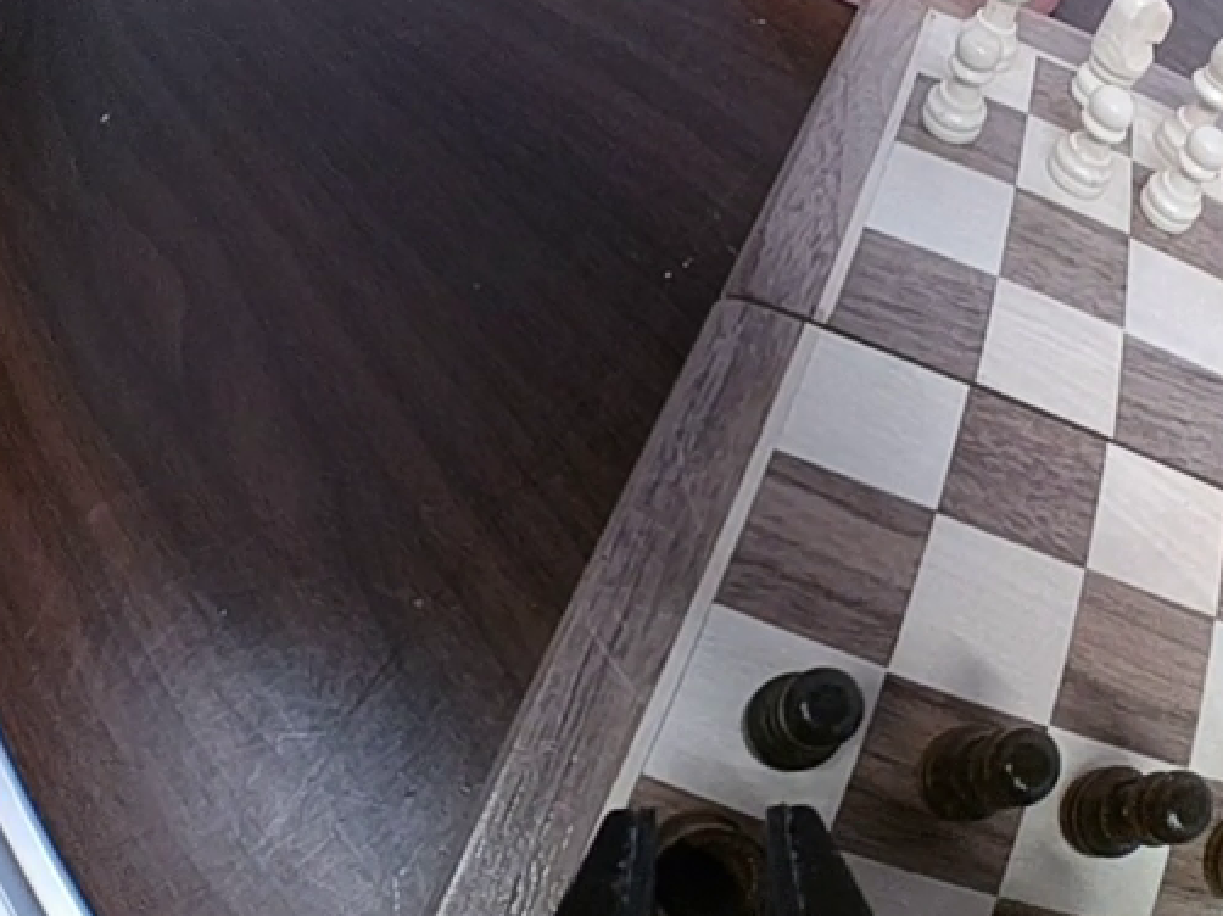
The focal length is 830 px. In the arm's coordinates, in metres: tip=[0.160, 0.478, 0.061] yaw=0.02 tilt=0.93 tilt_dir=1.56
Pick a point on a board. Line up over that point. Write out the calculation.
Board: at (1082, 483)
Where the gripper would land: (704, 845)
Offset right in the picture ~ 0.072 m
Offset up in the picture ~ 0.060 m
Picture right, in the arm's axes = (cos(yaw), sin(yaw)) = (cos(0.02), sin(0.02)) = (1.000, 0.020)
Picture up, in the arm's axes = (-sin(yaw), cos(yaw)) = (-0.020, 1.000)
Move = offset right * picture right + offset up * picture up = 0.072 * (1.000, 0.020) + 0.060 * (-0.020, 1.000) = (0.071, 0.061) m
New position = tip + move = (0.160, 0.478) + (0.071, 0.061) = (0.231, 0.539) m
Distance to move = sqrt(0.071**2 + 0.061**2) = 0.094 m
Already lined up (within 0.02 m)? 0.094 >= 0.02, so no
